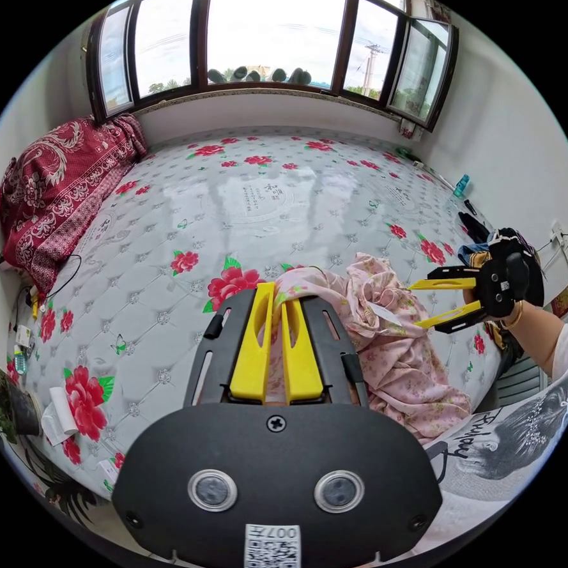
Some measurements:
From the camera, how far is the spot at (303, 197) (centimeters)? ~68.8 centimeters
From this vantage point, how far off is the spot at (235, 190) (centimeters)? ~68.1 centimeters
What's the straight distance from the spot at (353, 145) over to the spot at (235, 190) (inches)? ~53.1 inches
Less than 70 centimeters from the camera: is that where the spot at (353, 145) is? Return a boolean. false
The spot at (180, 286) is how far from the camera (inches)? ~17.0 inches
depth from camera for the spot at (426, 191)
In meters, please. ~0.988 meters
